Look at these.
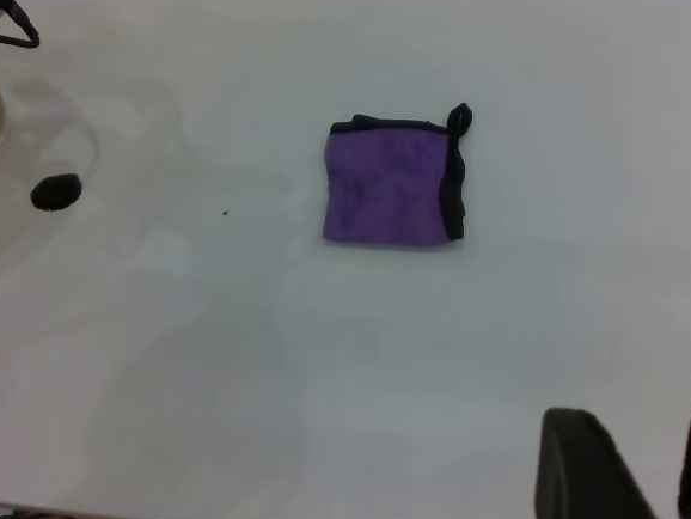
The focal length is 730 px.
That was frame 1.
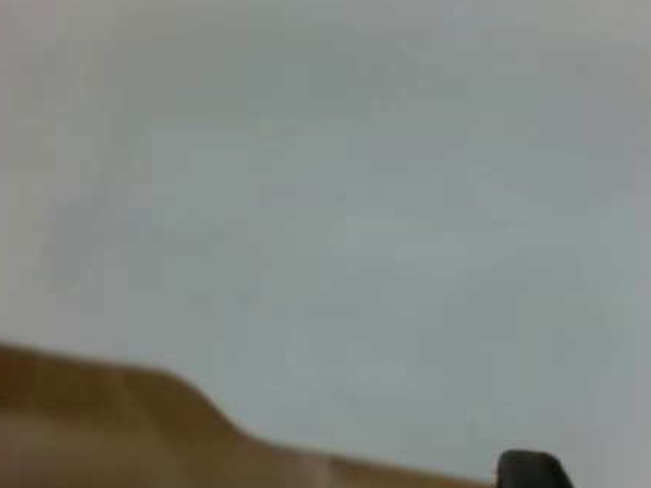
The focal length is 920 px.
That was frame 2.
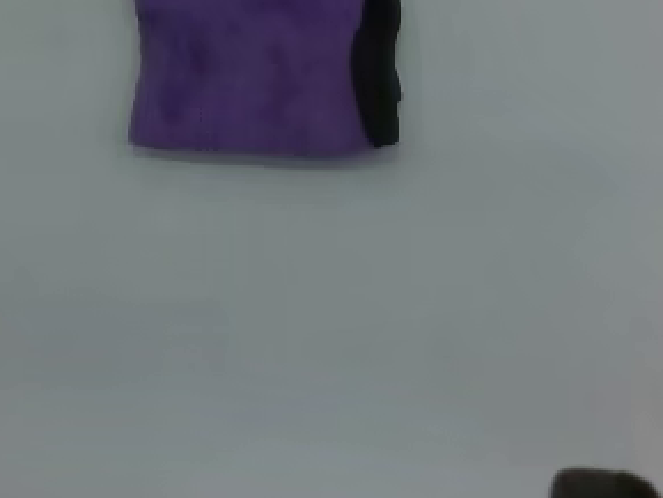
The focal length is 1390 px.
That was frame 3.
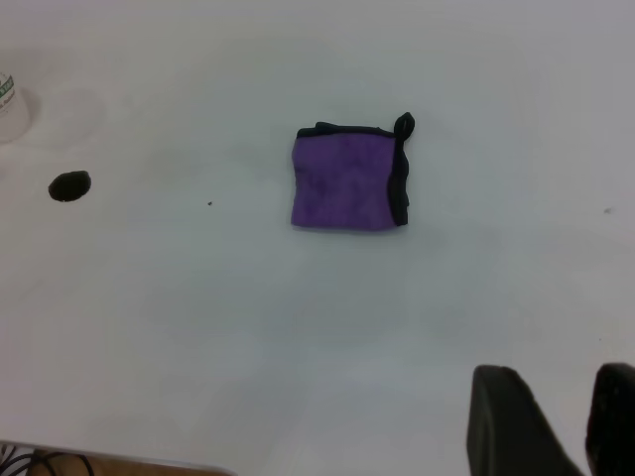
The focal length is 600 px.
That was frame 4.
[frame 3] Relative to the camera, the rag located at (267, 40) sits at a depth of 0.579 meters.
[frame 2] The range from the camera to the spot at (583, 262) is 0.445 meters.
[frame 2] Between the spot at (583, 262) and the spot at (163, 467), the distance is 0.237 meters.
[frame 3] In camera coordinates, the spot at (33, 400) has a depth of 0.511 meters.
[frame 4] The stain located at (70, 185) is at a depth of 0.623 meters.
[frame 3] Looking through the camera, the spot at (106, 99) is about 0.577 meters away.
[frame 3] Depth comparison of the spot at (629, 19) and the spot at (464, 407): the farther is the spot at (629, 19).
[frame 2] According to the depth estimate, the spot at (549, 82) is 0.467 meters from the camera.
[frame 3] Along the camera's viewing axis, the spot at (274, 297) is 0.532 meters out.
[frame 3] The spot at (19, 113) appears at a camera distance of 0.574 meters.
